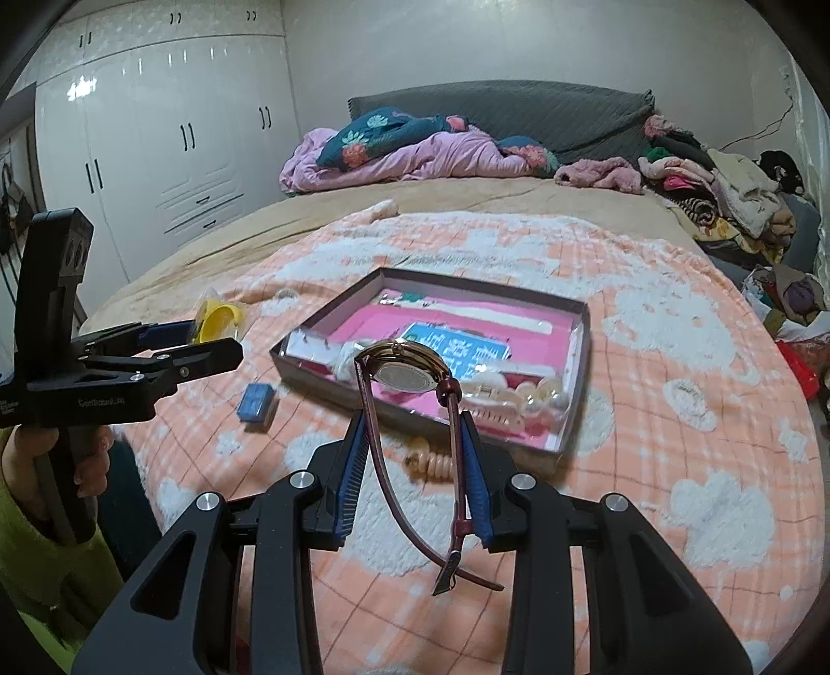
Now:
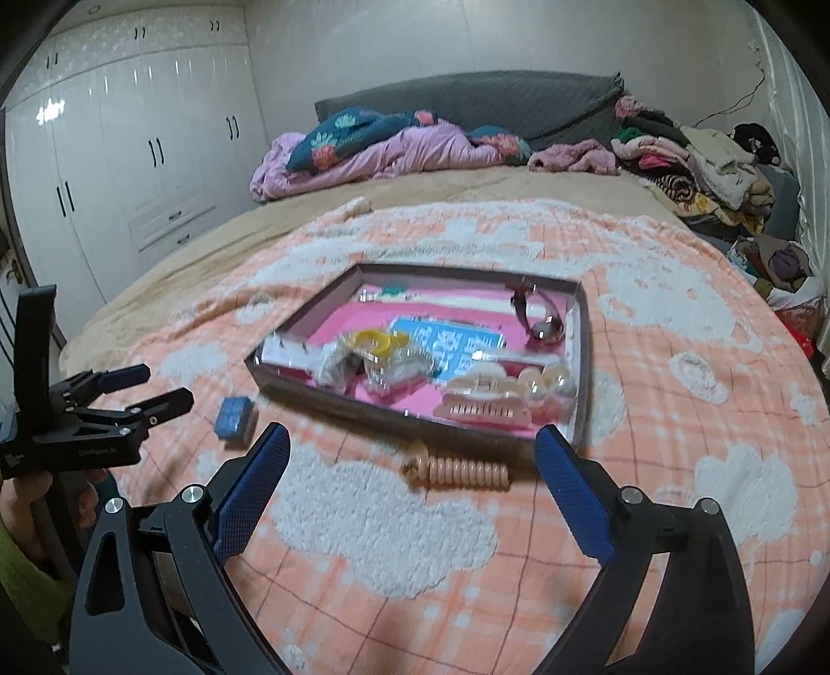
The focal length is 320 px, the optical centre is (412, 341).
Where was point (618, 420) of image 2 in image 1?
[604, 436]
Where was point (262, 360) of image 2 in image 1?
[287, 352]
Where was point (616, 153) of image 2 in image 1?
[642, 172]
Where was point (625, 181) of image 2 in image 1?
[649, 201]
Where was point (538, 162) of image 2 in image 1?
[564, 176]
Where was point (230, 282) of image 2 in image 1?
[257, 273]
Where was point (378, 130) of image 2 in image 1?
[410, 133]
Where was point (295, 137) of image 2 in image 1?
[327, 133]
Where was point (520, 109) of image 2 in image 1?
[551, 121]
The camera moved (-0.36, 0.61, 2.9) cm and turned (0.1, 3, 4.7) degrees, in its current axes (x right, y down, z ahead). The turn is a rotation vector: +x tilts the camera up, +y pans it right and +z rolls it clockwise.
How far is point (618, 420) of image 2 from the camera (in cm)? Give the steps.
Same point in image 1: (604, 436)
Lens distortion: too large to triangulate
Estimated depth ~ 21.1 cm
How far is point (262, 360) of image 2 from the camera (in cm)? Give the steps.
Same point in image 1: (287, 352)
Lens distortion: too large to triangulate
Estimated depth ~ 28.9 cm
